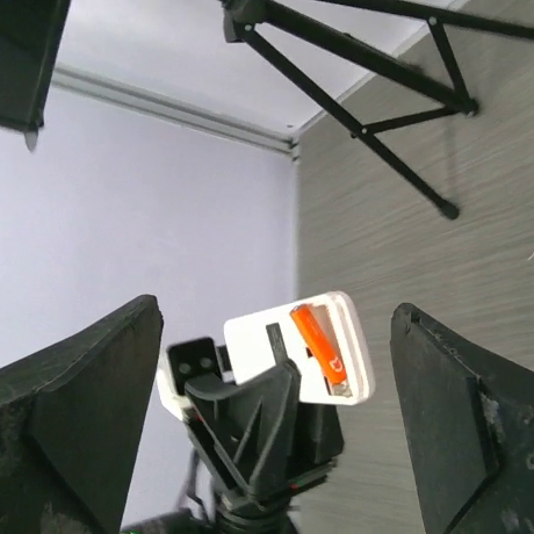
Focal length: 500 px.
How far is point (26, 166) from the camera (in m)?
0.752
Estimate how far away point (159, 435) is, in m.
0.751
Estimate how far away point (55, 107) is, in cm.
79.7
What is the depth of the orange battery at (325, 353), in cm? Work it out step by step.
Real size: about 4.2 cm
Edges: (297, 306), (342, 382)
Size in pixels = sqrt((342 - 297)^2 + (382 - 306)^2) = 88 px
Depth = focal length * real size / size in pixels = 500 * 4.2 / 88 = 23.9 cm
